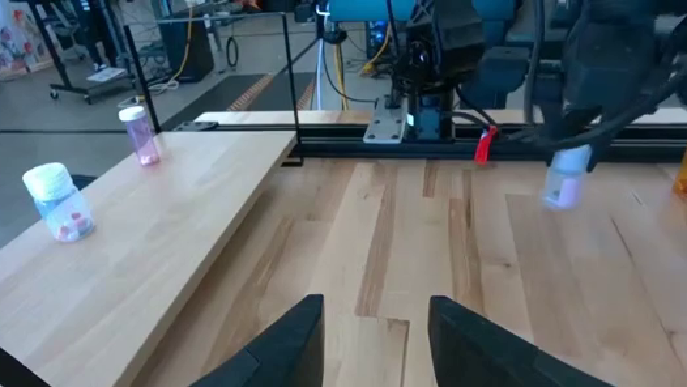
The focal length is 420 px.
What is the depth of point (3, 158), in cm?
286.9
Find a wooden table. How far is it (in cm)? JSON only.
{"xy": [649, 301], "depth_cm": 31.3}
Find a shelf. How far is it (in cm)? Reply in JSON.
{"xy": [166, 249], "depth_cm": 34.6}
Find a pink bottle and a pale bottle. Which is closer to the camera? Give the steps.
Pink bottle: at (141, 135), depth ~ 46.9 cm
Pale bottle: at (566, 177), depth ~ 39.8 cm
Comparison: 39.8 < 46.9
Closer: pale bottle
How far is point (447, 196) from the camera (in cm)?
45.7
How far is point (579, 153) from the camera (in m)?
0.387
